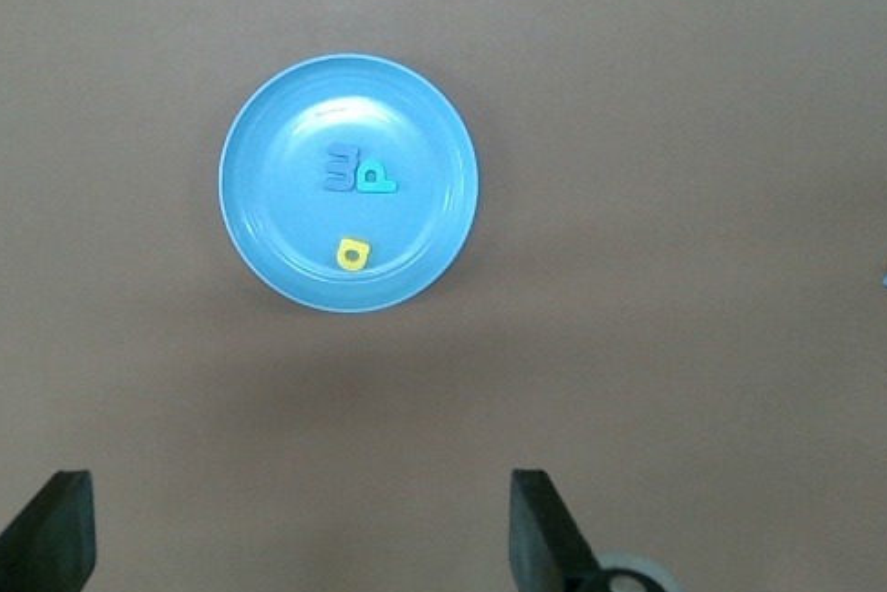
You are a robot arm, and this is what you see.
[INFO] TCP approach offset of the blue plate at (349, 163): 15.6 inches
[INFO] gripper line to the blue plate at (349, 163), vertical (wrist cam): 2.8 inches up
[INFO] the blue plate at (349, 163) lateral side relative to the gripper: right
